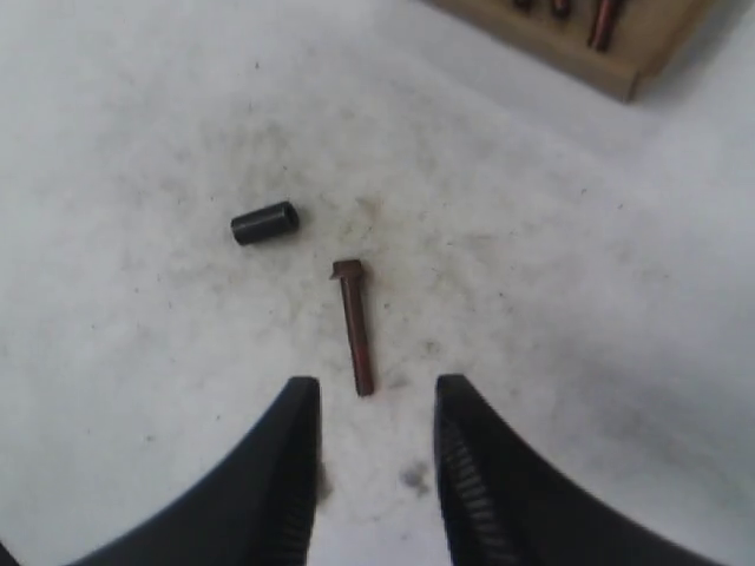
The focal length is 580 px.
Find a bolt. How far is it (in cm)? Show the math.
Location: (355, 324)
Edges: (347, 259), (358, 395)
Apparent size = sqrt((358 - 347)**2 + (395 - 259)**2) = 136 px
True size ~ 7.2 cm
Distance = focal length * true size / apparent size = 580 * 7.2 / 136 = 30.7 cm
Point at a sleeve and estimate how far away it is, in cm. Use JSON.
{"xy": [266, 223], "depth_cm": 31.9}
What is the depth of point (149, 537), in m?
0.064
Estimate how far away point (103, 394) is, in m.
0.357
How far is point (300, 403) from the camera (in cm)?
10.1
